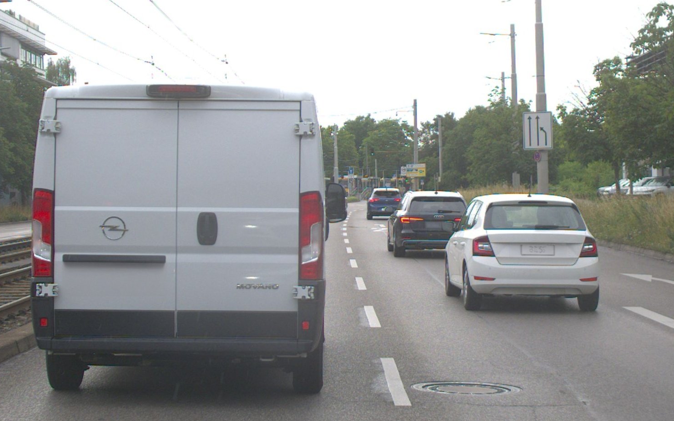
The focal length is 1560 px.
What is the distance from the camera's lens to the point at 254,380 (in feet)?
35.3

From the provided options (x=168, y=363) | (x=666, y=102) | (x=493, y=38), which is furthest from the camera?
(x=493, y=38)

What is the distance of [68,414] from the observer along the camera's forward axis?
1051 cm

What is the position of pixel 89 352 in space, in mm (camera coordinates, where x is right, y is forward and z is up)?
(-1569, 9839, -893)

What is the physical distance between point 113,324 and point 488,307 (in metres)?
9.43

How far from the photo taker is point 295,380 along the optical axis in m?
10.4

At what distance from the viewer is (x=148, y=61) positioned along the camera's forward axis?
9.95 meters

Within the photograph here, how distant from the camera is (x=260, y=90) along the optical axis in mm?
9960

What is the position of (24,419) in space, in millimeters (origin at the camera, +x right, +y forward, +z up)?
(-2042, 10158, -1358)

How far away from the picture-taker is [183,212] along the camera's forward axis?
9917 millimetres

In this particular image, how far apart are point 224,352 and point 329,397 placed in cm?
96

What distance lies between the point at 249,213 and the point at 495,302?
8.88 metres

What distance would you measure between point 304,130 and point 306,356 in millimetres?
1432

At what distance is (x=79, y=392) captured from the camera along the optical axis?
36.0 feet

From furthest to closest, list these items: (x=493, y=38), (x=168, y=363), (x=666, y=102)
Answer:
1. (x=493, y=38)
2. (x=666, y=102)
3. (x=168, y=363)

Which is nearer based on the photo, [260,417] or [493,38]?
[260,417]

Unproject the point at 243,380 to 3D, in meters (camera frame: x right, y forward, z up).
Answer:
(-0.65, 10.78, -1.17)

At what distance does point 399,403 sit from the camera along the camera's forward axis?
1109 centimetres

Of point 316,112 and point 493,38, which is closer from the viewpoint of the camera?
point 316,112

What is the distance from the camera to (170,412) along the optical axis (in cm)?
1042

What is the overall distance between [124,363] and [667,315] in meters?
10.6

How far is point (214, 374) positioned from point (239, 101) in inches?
69.1

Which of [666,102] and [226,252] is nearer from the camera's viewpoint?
[226,252]
